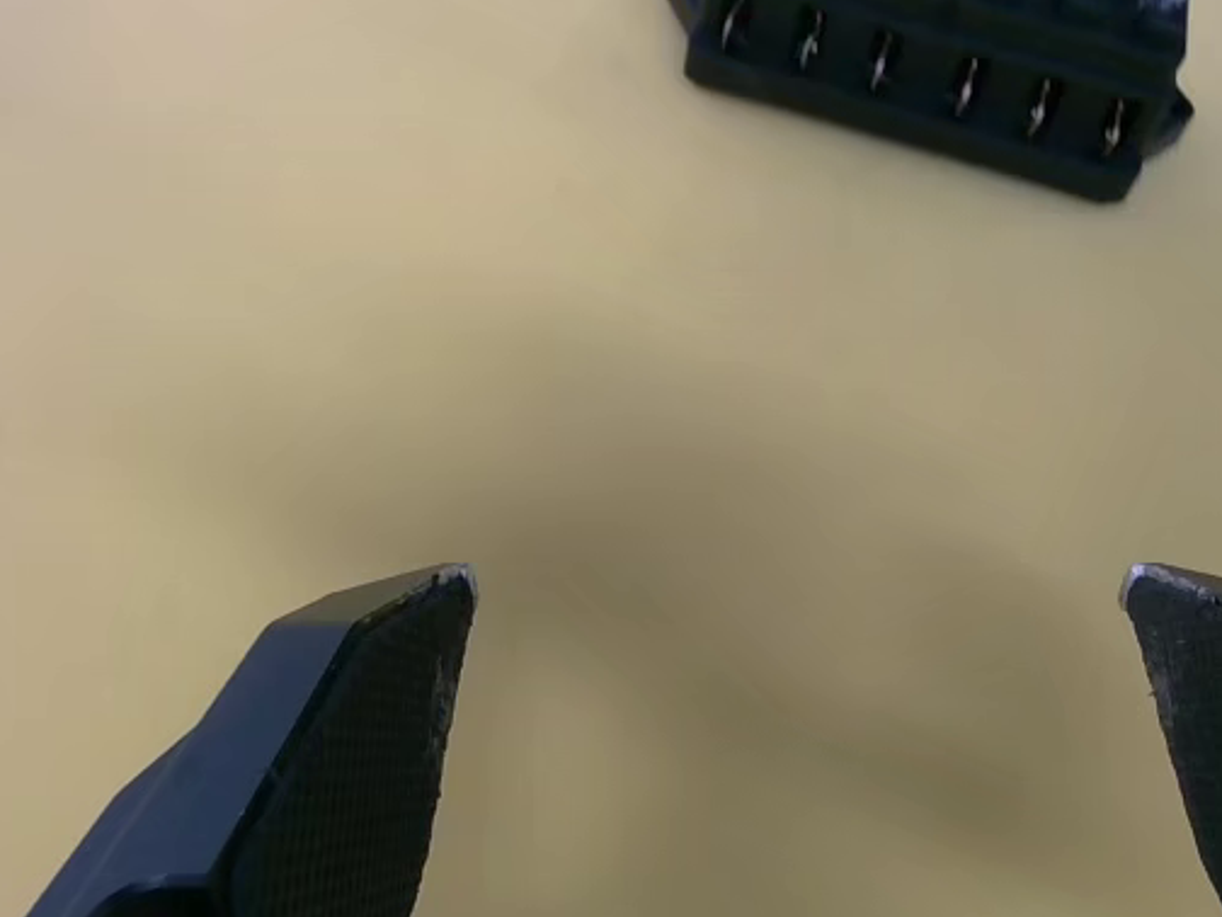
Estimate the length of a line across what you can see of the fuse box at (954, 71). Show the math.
Actual span ~ 9.8 cm
Endpoints: (684, 71), (1177, 71)
Apparent span = 1177 - 684 = 493 px
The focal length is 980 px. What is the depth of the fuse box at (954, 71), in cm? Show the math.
Depth = focal length * actual span / apparent span = 980 * 9.8 / 493 = 19.5 cm
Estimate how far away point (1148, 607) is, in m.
0.100
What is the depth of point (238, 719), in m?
0.065
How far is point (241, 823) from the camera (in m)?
0.058
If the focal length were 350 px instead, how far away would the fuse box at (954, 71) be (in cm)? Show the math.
Depth = focal length * actual span / apparent span = 350 * 9.8 / 493 = 7.0 cm
